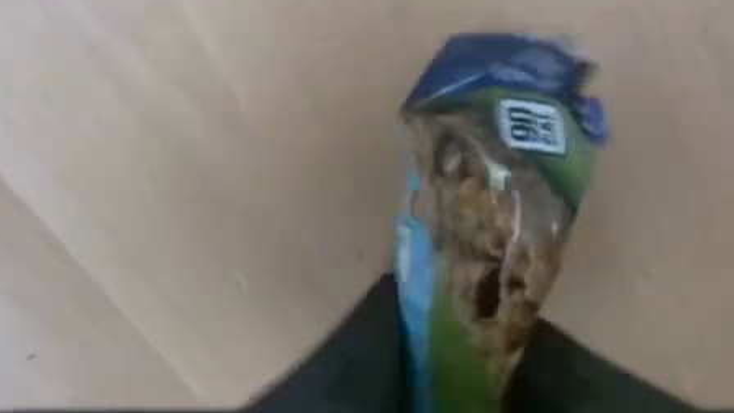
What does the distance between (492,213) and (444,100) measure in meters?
0.02

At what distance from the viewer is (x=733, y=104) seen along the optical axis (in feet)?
0.29

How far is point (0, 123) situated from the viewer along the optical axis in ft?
0.31

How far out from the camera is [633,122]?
0.09 meters

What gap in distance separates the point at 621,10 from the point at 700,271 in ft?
0.17

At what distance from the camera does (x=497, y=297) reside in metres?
0.07

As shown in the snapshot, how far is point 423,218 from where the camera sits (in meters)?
0.07

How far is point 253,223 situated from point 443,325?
4.5 centimetres

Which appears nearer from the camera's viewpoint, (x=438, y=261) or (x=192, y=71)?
(x=438, y=261)

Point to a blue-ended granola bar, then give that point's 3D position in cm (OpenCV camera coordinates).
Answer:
(487, 208), at (1.5, 0.0, 6.5)

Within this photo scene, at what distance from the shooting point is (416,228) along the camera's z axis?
0.242 ft

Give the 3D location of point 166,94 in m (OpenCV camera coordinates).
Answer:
(-0.034, -0.019, 0.092)

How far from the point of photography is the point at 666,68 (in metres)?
0.09

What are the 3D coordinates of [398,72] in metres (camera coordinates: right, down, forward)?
(0.005, -0.022, 0.089)

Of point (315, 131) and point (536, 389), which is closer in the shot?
point (536, 389)

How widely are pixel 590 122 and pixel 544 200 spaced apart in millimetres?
16

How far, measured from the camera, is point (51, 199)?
0.10 meters

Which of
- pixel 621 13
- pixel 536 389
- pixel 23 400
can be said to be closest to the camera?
pixel 536 389
